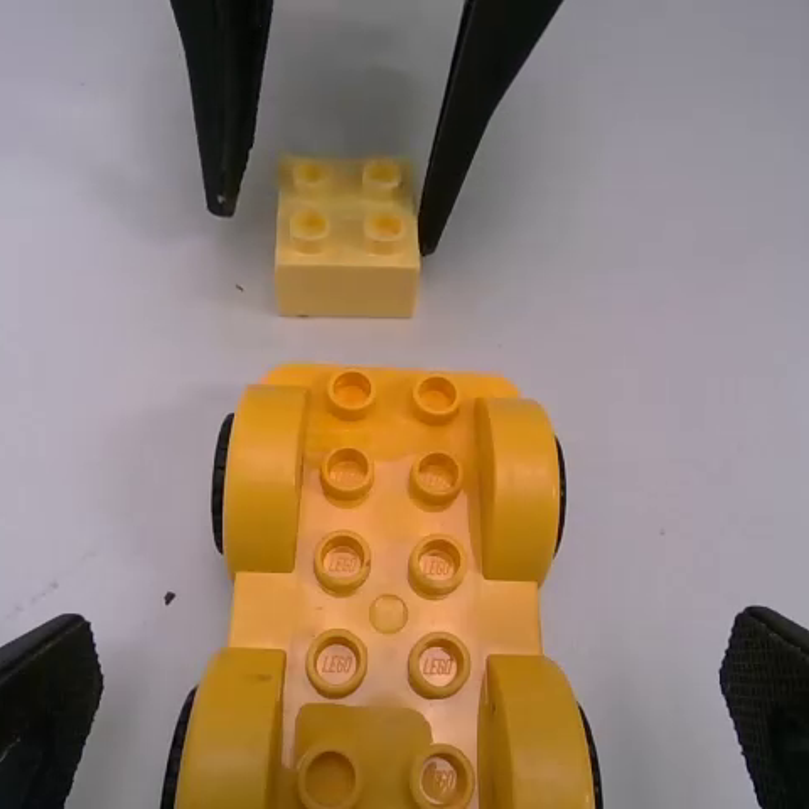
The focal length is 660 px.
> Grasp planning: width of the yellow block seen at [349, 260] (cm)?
3.1 centimeters
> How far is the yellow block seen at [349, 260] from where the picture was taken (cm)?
14.5 centimeters
